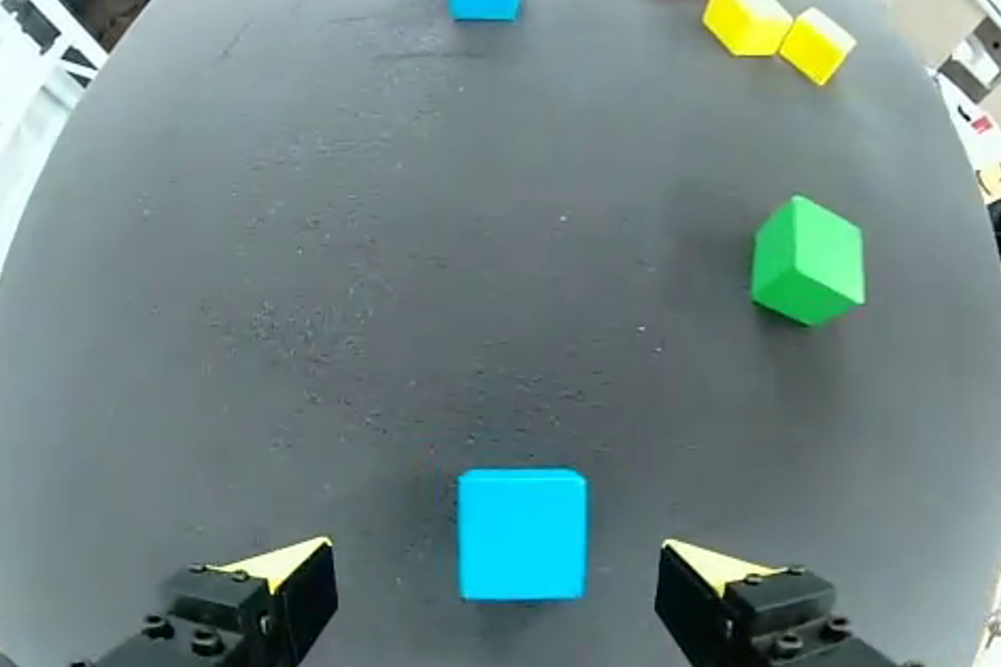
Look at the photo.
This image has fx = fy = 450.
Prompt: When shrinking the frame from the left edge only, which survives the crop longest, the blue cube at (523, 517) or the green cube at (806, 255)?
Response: The green cube.

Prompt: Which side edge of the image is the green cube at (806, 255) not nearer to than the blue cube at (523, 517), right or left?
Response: Left.

